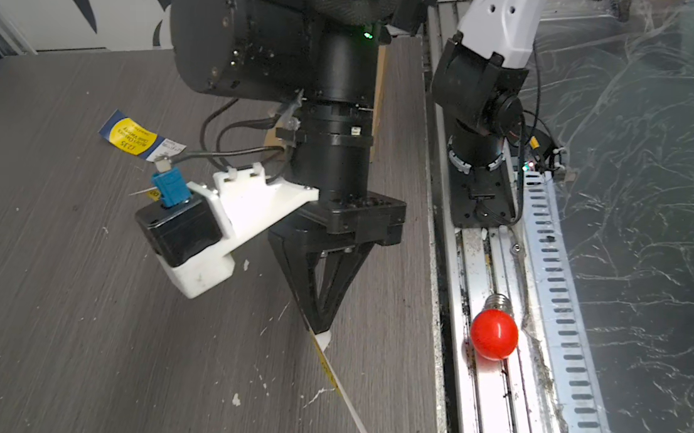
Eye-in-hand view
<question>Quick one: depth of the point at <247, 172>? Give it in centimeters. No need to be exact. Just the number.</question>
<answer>26</answer>
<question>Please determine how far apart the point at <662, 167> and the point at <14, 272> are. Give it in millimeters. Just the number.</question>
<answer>776</answer>
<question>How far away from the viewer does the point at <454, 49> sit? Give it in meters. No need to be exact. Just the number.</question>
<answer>0.40</answer>
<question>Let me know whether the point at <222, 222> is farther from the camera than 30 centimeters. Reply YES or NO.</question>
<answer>NO.</answer>
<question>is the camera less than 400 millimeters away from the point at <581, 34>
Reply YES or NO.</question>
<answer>NO.</answer>
